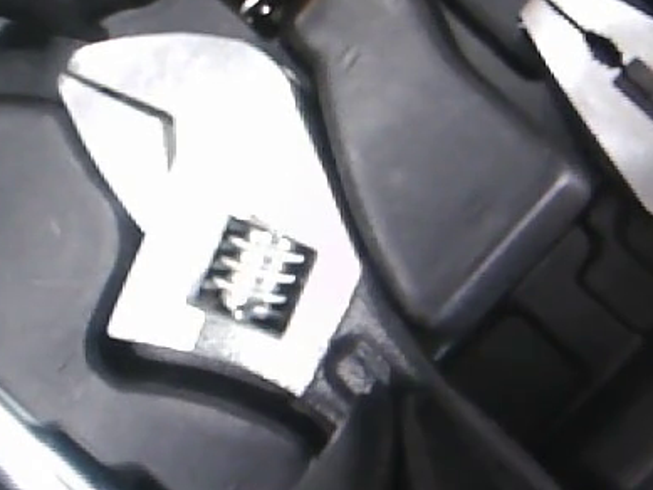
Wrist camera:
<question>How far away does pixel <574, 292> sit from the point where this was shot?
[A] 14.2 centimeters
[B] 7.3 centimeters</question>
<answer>[A] 14.2 centimeters</answer>
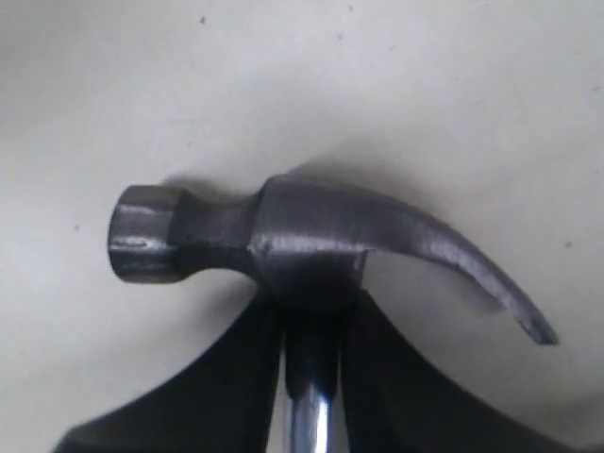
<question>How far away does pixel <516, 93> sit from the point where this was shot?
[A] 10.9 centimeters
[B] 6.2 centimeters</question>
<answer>[A] 10.9 centimeters</answer>
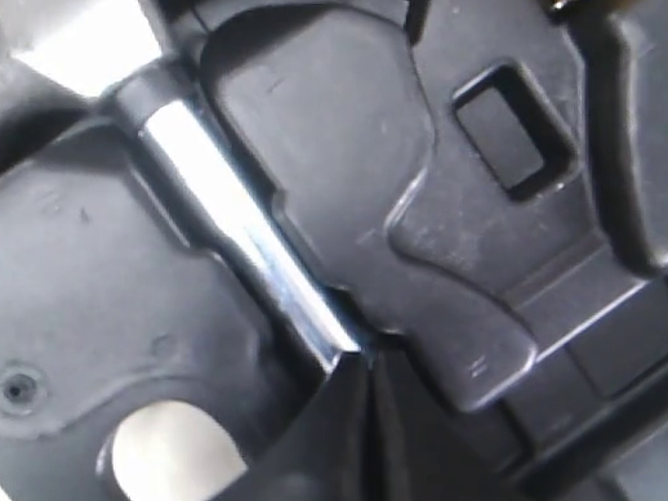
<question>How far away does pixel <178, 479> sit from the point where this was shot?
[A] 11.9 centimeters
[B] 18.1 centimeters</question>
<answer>[A] 11.9 centimeters</answer>
